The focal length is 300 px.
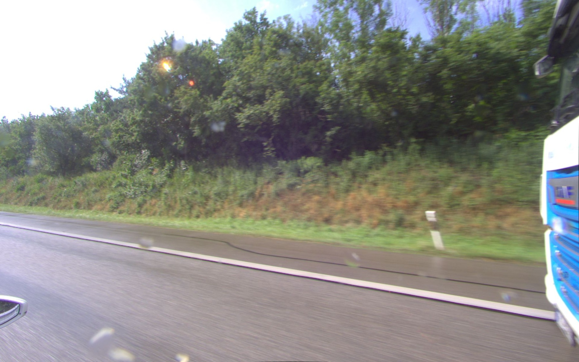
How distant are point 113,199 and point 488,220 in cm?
2219

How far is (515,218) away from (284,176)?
1016 cm

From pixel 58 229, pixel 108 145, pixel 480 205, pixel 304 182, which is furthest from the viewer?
pixel 108 145

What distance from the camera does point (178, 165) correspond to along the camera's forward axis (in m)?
21.9

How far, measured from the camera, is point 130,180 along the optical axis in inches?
847

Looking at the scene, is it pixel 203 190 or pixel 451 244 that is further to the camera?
pixel 203 190

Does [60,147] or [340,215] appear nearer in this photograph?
[340,215]

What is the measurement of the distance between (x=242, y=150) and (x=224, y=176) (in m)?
4.04

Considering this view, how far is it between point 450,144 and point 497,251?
7156mm

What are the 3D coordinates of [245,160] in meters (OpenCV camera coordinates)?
(-3.02, -1.70, 20.28)

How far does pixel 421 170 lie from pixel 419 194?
5.54ft

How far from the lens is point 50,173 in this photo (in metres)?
36.3

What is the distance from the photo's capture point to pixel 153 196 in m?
19.8

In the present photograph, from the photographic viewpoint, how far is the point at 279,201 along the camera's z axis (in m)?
13.9

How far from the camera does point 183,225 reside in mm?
12543

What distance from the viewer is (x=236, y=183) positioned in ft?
54.8

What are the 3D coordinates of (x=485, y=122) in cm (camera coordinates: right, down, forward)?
(973, -307, 1476)

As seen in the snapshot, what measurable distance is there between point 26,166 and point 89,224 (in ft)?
139

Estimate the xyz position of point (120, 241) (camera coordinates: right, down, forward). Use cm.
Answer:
(-488, 151, 852)

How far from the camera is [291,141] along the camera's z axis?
18.3 meters

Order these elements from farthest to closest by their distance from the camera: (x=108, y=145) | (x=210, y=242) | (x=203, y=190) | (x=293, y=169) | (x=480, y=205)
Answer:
(x=108, y=145)
(x=203, y=190)
(x=293, y=169)
(x=480, y=205)
(x=210, y=242)

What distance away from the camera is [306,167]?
49.7 ft

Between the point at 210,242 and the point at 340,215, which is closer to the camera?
the point at 210,242
